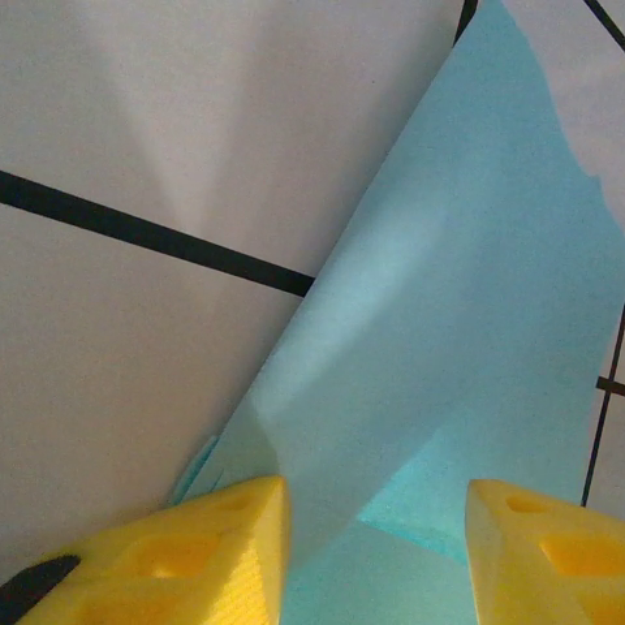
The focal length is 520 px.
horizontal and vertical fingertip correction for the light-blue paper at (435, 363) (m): right: 0.013 / up: 0.012
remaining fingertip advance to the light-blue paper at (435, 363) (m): 0.029
